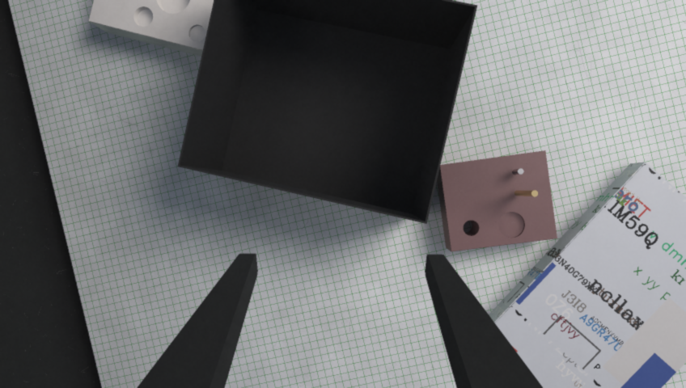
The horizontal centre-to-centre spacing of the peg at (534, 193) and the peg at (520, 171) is 0.022m.
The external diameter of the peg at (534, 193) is 0.006m.
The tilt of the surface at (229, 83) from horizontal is 90 degrees.
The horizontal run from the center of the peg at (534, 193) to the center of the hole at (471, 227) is 0.059m.
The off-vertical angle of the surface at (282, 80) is 90 degrees.
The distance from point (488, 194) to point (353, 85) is 0.188m.
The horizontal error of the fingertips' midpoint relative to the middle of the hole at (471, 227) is 0.117m.
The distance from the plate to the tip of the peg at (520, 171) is 0.017m.
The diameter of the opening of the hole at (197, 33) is 0.018m.
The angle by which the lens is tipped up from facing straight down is 3 degrees.
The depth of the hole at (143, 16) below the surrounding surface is 0.007m.
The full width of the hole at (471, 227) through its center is 0.017m.
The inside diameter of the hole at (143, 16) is 0.021m.
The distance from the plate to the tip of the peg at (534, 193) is 0.045m.
